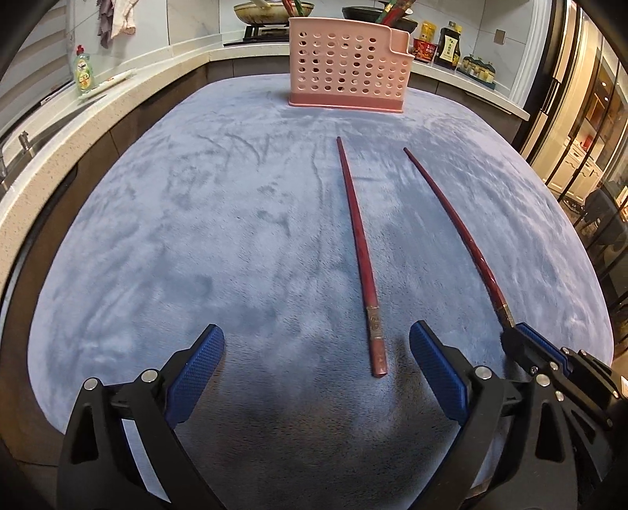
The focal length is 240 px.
> The surface at column 394, row 208 or the surface at column 371, row 431: which one is farther away from the camera?
the surface at column 394, row 208
> How far does the camera sit from the surface at column 144, row 103 in centimeters?
approximately 31.6 centimeters
> Which is the more distant of the surface at column 351, row 444 and the surface at column 364, row 202?
the surface at column 364, row 202
> Tell me the distance from the camera to the surface at column 393, row 75. Use centimeters.
approximately 27.4 centimeters
